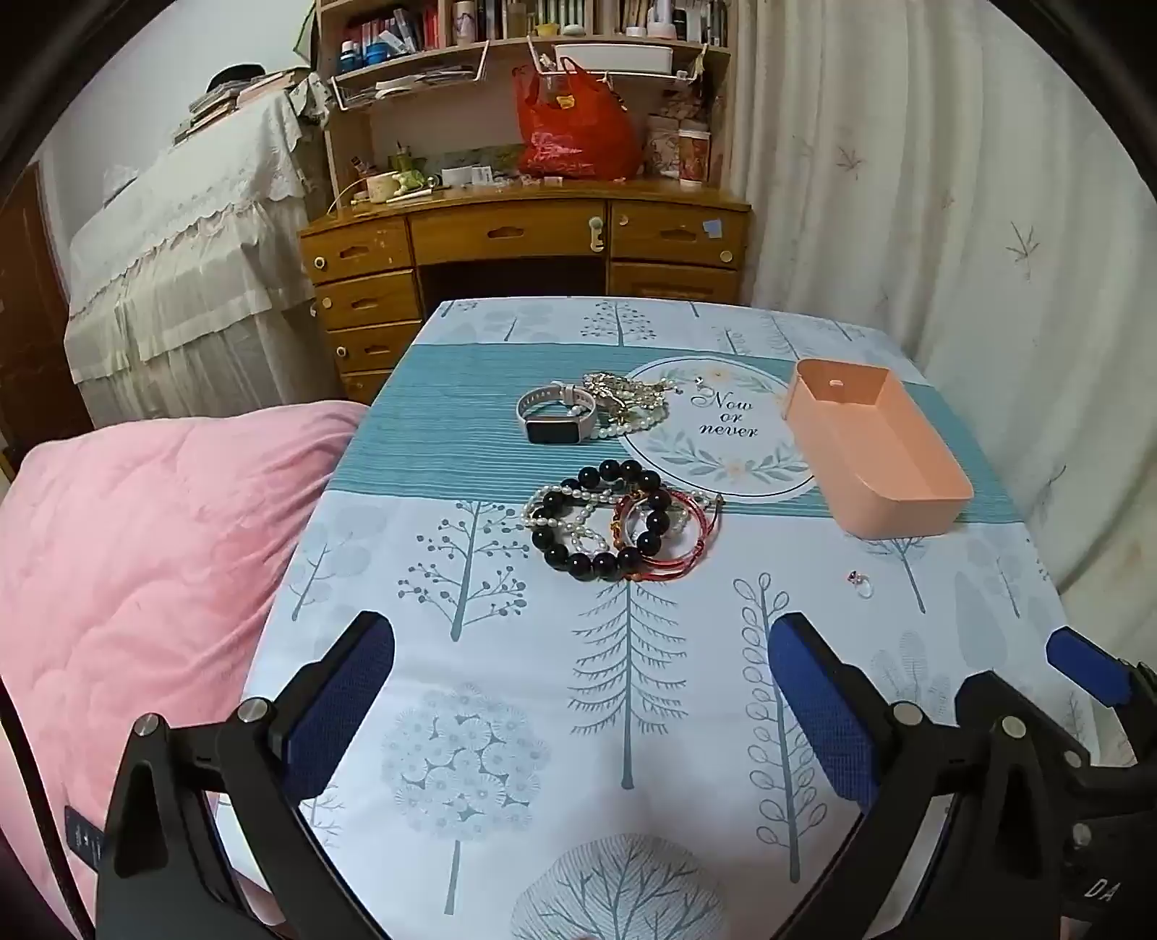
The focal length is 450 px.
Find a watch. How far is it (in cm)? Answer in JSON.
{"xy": [544, 429], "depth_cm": 34.2}
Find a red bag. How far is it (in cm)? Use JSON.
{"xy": [584, 142], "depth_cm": 86.9}
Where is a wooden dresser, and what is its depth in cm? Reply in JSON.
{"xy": [383, 265], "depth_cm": 98.5}
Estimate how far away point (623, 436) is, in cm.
35.9
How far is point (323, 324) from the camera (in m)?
1.120
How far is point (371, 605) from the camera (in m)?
0.254
